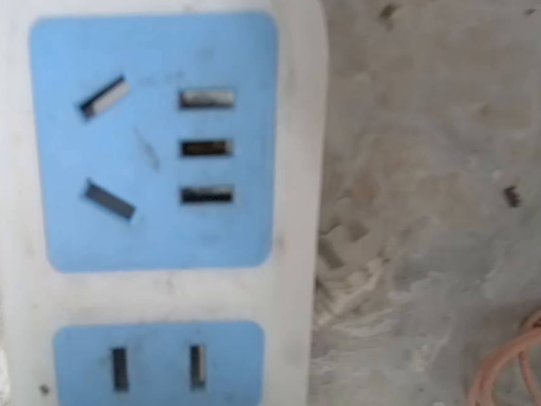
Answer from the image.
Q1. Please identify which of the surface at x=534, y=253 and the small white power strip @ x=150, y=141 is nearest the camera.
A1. the small white power strip @ x=150, y=141

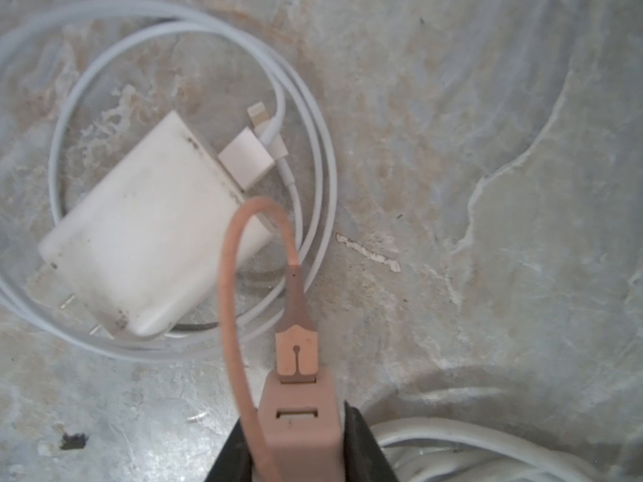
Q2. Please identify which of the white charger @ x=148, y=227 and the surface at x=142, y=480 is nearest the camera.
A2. the white charger @ x=148, y=227

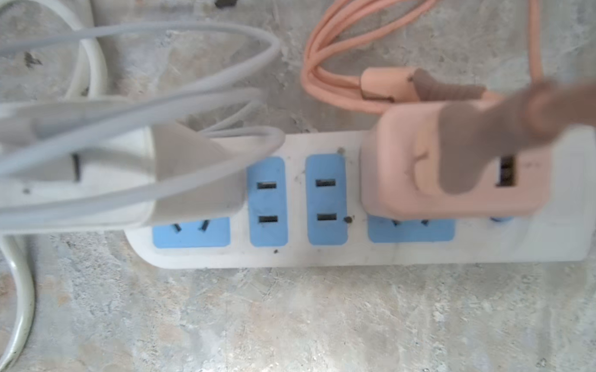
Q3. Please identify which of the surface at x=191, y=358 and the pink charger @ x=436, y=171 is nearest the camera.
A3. the pink charger @ x=436, y=171

